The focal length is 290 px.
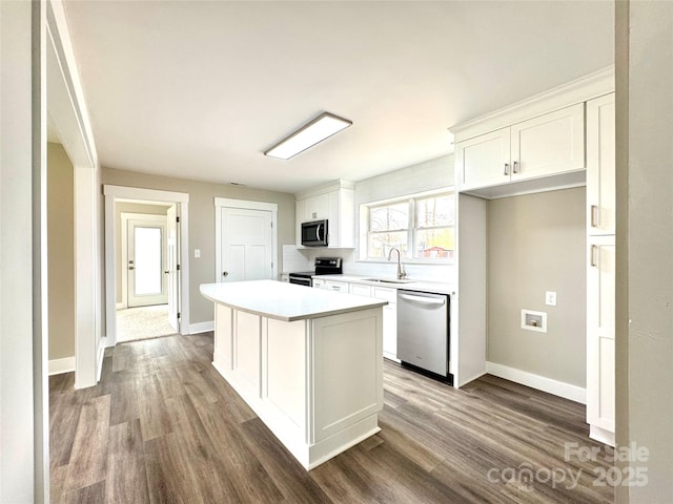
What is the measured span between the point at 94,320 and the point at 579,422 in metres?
4.11

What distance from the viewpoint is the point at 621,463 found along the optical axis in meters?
0.44

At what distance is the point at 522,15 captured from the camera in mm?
1348

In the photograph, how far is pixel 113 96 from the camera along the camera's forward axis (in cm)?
203

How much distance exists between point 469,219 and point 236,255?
11.9 ft

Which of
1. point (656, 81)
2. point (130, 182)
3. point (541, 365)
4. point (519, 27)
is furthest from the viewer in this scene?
point (130, 182)

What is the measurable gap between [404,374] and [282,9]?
3025mm

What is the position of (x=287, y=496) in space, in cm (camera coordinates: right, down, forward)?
(-25, 125, 149)

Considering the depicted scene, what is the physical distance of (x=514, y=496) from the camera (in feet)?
4.94

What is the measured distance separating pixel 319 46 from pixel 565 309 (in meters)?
2.73

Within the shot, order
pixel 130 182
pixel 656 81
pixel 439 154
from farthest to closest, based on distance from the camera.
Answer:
pixel 130 182 > pixel 439 154 > pixel 656 81

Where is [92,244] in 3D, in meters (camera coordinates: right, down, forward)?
(-2.27, -0.07, 2.71)

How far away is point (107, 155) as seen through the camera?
3.30 m

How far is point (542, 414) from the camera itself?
7.29 ft

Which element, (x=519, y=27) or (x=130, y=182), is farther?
(x=130, y=182)

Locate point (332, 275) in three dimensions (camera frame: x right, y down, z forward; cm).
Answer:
(-6, 37, 461)

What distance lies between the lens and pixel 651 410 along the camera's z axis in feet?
1.24

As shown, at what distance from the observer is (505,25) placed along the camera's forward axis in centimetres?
141

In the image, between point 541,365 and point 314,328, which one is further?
point 541,365

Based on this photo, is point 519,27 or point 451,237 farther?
point 451,237

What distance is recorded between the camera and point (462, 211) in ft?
8.89

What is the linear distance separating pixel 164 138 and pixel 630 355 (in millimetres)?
3369

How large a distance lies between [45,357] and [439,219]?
3.50 m
